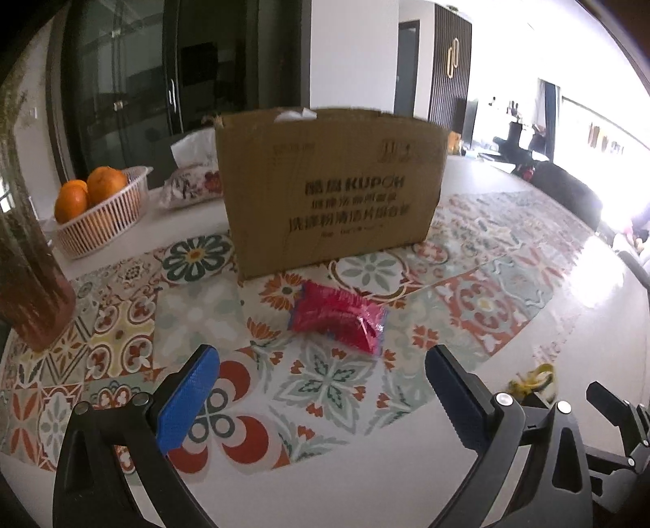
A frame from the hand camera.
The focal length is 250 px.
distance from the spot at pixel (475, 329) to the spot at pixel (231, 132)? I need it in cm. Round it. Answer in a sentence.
The spot at pixel (231, 132) lies at a distance from the spot at pixel (475, 329) of about 27 cm.
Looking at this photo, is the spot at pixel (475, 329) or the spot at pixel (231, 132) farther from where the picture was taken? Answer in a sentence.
Comparing the spot at pixel (475, 329) with the spot at pixel (231, 132), the object at greater depth is the spot at pixel (475, 329).
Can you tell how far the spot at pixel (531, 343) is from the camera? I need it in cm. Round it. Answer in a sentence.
From where the picture was taken, the spot at pixel (531, 343) is about 19 cm away.
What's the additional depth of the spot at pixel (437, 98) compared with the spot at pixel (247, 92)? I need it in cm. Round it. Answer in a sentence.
Behind the spot at pixel (247, 92), at a greater camera distance, sits the spot at pixel (437, 98), by 93 cm.
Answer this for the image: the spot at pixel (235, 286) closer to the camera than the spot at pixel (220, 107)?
yes
